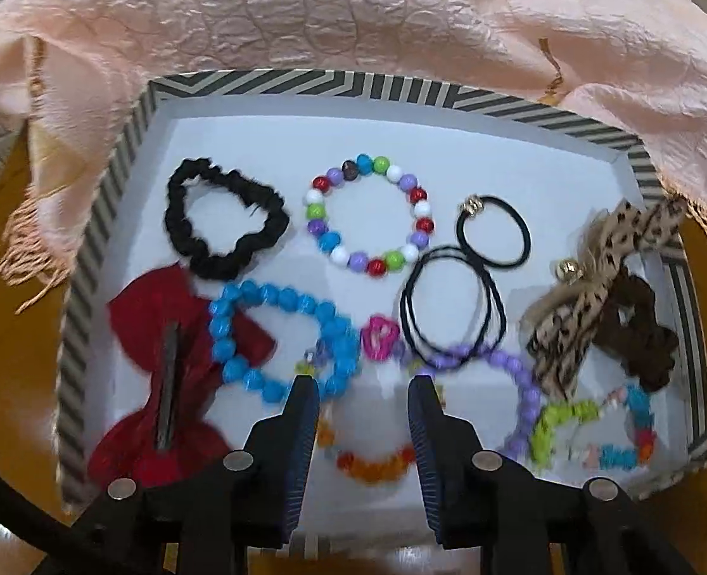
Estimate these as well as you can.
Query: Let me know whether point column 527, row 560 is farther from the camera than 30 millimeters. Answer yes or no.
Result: Yes.
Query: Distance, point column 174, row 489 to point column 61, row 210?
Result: 177 millimeters.
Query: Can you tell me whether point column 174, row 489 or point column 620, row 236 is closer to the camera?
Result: Point column 174, row 489.
